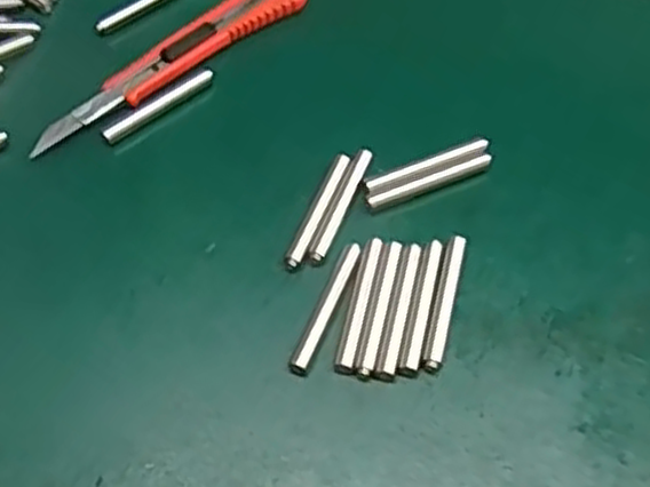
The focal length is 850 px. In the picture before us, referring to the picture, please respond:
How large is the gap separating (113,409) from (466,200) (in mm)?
166

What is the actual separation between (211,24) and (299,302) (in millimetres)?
157

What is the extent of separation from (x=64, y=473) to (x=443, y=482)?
0.134 metres

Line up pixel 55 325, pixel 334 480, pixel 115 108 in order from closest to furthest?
pixel 334 480 → pixel 55 325 → pixel 115 108

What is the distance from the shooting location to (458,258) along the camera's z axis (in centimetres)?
34.0

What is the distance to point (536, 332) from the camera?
324 millimetres

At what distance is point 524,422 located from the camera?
305 mm

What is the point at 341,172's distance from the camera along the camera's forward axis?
36.4 cm

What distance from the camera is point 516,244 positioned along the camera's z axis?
13.70 inches

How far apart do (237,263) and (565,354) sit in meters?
0.135

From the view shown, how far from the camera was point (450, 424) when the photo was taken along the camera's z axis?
12.05 inches

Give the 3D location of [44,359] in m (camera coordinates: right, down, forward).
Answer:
(-0.108, 0.045, 0.331)

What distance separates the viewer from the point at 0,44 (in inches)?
16.42

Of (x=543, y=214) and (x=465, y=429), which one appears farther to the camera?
(x=543, y=214)

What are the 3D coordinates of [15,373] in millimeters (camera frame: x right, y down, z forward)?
(-118, 50, 328)

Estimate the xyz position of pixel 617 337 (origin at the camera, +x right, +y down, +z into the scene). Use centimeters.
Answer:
(11.2, 3.6, 32.2)

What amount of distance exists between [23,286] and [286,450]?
0.426 feet

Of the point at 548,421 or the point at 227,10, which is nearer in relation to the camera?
the point at 548,421

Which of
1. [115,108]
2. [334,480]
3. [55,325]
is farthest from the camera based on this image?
[115,108]

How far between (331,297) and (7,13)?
0.234 m

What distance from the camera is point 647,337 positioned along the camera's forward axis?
322 millimetres

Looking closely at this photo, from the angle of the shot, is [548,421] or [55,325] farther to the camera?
[55,325]

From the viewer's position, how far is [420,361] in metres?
0.315
